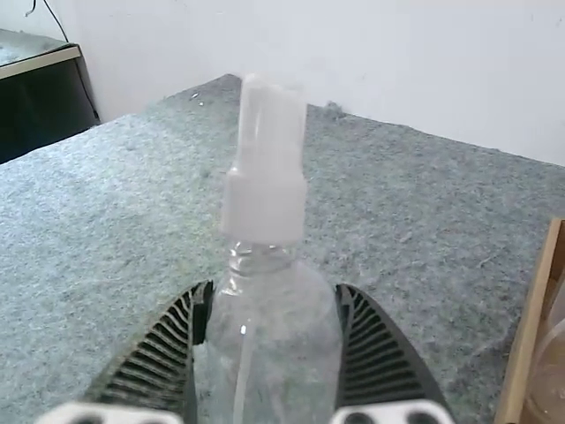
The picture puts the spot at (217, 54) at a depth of 720 millimetres.
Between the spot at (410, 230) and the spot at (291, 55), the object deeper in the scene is the spot at (291, 55).
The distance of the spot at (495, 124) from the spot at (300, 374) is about 413 millimetres.
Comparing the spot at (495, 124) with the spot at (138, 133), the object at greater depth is the spot at (138, 133).
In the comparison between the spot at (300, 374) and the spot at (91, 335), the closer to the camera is the spot at (300, 374).
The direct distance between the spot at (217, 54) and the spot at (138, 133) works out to 234 millimetres.
